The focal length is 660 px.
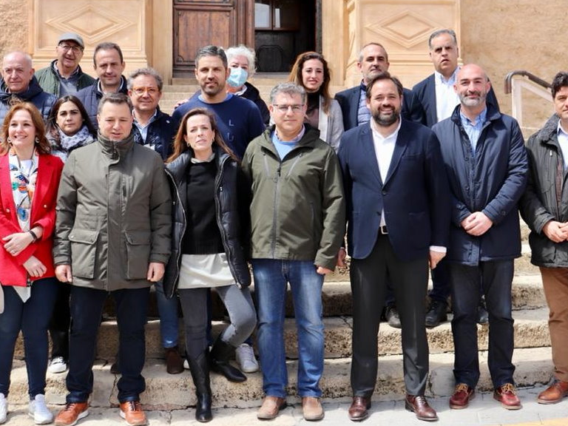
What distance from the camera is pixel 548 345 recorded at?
15.6ft

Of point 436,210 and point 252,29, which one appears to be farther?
point 252,29

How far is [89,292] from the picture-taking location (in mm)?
3796

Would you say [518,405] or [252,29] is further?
[252,29]

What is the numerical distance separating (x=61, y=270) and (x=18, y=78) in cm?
152

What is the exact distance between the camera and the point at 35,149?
3.90 metres

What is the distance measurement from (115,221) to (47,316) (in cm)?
71

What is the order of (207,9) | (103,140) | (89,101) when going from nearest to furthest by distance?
1. (103,140)
2. (89,101)
3. (207,9)

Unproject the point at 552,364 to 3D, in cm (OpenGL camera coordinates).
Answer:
(179, -101, -441)

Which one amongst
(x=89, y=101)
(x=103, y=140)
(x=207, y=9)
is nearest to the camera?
(x=103, y=140)

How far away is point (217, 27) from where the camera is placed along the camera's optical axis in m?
9.36

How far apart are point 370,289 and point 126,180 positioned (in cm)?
156

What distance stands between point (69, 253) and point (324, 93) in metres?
1.99

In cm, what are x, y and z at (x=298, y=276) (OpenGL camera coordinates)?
(9, -38, -388)

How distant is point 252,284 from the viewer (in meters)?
5.05

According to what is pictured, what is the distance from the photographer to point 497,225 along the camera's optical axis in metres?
3.96

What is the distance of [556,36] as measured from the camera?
9.63 m

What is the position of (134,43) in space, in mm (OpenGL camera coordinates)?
(-1878, 2128, -8234)

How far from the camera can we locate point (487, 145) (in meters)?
4.00

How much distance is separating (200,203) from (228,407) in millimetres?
1297

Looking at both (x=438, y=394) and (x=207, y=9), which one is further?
(x=207, y=9)

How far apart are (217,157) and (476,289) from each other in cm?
177

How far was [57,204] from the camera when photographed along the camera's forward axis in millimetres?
3805
